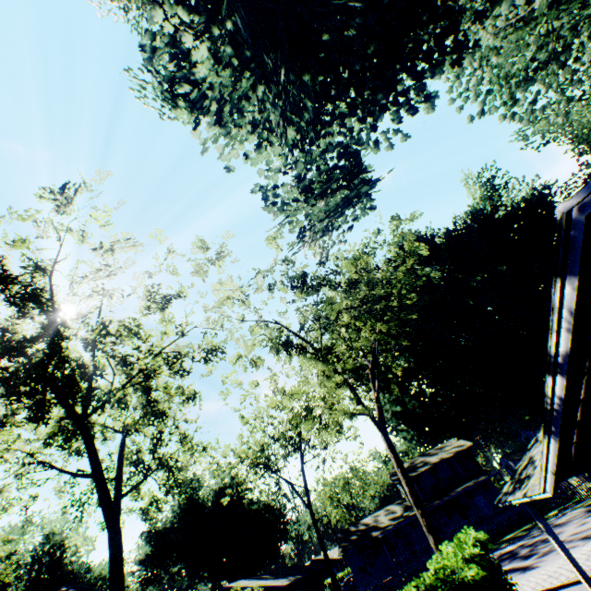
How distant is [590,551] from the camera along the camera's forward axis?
1428 centimetres

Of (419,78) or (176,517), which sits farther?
(176,517)

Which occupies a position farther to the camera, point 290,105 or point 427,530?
point 427,530

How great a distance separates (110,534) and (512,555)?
2568 centimetres

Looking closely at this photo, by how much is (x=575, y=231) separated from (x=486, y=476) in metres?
40.7

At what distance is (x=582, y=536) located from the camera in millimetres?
17172

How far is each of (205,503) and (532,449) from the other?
5628cm

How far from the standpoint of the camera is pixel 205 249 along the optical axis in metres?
18.2

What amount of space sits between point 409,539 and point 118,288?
1679 inches

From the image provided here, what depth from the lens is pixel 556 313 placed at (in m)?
3.81

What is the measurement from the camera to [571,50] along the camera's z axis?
25.6 ft

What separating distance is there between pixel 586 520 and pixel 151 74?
3326cm

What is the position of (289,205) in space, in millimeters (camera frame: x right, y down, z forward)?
(-184, -2766, 9078)

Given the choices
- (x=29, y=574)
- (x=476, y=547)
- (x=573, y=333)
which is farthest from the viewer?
(x=29, y=574)

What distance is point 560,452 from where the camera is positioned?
5406 mm

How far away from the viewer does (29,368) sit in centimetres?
1162

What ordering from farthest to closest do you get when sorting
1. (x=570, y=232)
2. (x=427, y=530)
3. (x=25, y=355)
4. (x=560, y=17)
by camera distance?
(x=427, y=530), (x=25, y=355), (x=560, y=17), (x=570, y=232)

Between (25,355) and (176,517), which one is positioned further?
(176,517)

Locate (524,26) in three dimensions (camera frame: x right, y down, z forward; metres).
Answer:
(6.69, -7.84, 8.61)

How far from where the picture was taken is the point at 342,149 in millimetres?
7840

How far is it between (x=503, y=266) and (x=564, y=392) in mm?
36430

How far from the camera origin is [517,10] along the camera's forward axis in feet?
30.8

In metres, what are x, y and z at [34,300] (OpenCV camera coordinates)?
(-12.44, 0.24, 14.09)
